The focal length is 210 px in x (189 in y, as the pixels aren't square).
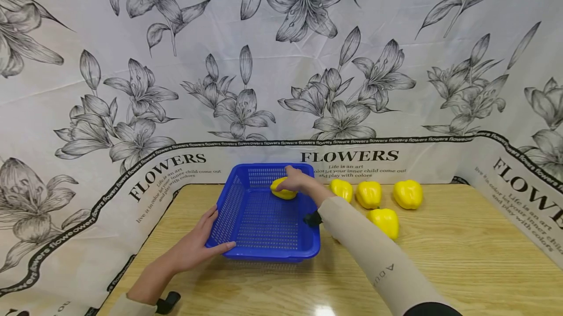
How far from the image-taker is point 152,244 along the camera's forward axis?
0.598m

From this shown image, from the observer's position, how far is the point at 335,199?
41.6 cm

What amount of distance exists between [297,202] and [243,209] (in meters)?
0.172

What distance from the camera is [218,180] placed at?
78.5 centimetres

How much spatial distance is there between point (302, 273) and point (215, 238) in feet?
0.746

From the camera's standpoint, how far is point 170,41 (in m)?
0.505

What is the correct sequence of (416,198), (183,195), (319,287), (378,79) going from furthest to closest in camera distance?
1. (183,195)
2. (416,198)
3. (378,79)
4. (319,287)

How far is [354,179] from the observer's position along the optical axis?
2.388 ft

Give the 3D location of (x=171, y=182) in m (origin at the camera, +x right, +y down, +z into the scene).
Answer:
(-0.359, 0.097, 0.747)

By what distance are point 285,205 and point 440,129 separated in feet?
1.655

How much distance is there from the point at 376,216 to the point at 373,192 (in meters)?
0.093

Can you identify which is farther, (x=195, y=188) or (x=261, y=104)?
(x=195, y=188)

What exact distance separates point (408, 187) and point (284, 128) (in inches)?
16.04

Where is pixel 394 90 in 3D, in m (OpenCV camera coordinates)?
(0.307, -0.191, 0.538)

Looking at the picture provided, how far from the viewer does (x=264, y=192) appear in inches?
28.75

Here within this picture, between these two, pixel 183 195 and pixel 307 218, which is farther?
pixel 183 195

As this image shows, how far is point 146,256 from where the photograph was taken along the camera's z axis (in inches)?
22.22

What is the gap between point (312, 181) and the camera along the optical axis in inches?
18.54

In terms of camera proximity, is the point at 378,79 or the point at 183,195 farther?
the point at 183,195

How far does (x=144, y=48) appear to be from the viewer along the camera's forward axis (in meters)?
0.513

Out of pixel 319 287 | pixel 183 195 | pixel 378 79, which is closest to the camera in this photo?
pixel 319 287

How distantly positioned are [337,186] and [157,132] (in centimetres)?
57.5

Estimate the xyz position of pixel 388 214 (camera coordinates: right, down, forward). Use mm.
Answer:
(295, 161, 540)
